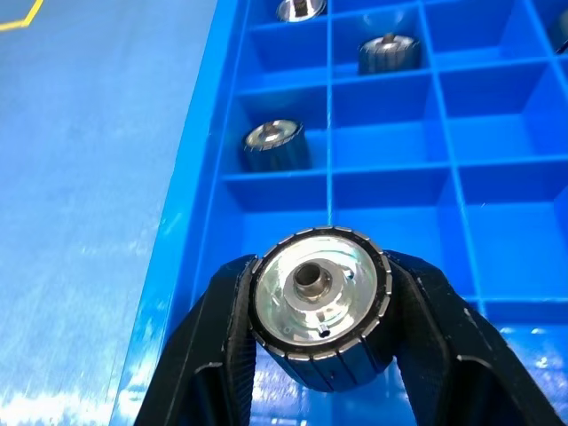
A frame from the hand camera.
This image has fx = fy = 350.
Can you tell how far the metal rollers at (319, 306) is from the camera? Give it in m. Just the number.

0.083

Depth to the surface at (422, 312), please. Give it in m. Just the number.

0.070

Distance of the surface at (202, 144) from camera < 0.3 meters?

Yes

What is the distance between the camera and the surface at (333, 29)? Give it in m. Just the number.

0.211

How far does the surface at (339, 202) lie from the point of view of this shot? Give it in m. Just the number.

0.174

